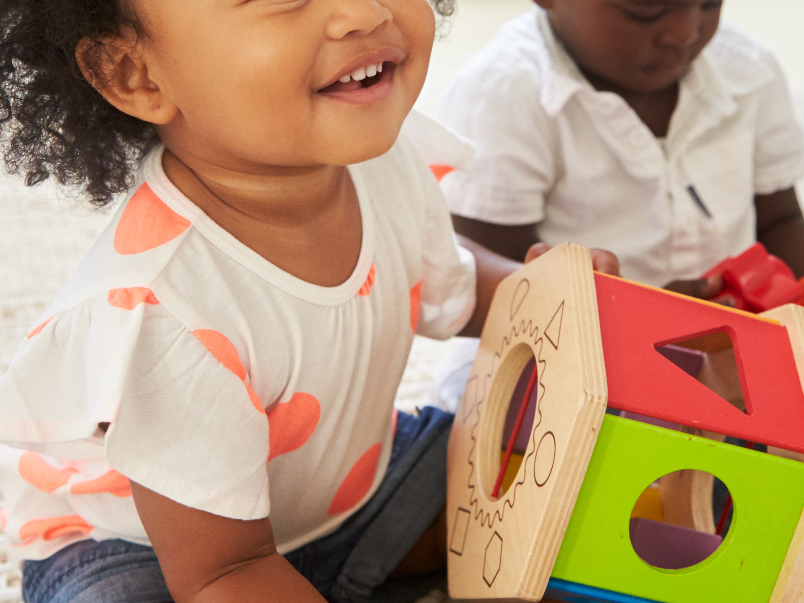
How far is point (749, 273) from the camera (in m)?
0.775
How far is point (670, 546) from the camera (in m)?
0.643
